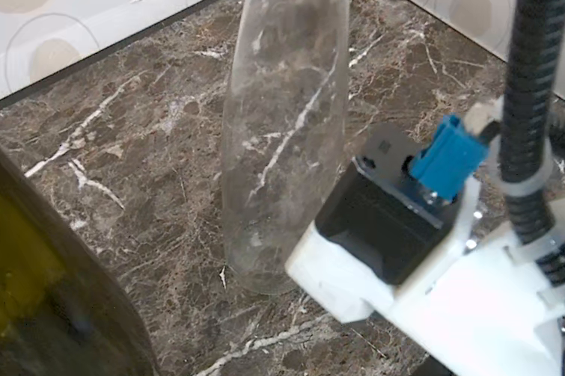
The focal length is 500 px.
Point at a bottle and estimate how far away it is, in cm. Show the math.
Location: (278, 85)
Edge pixels: (237, 48), (348, 56)
Apparent size = sqrt((348 - 237)**2 + (56 - 48)**2) = 111 px
Physical size ~ 5.4 cm
Distance = focal length * physical size / apparent size = 500 * 5.4 / 111 = 24.3 cm
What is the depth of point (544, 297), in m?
0.141
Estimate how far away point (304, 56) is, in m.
0.238
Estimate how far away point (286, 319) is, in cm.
38.2
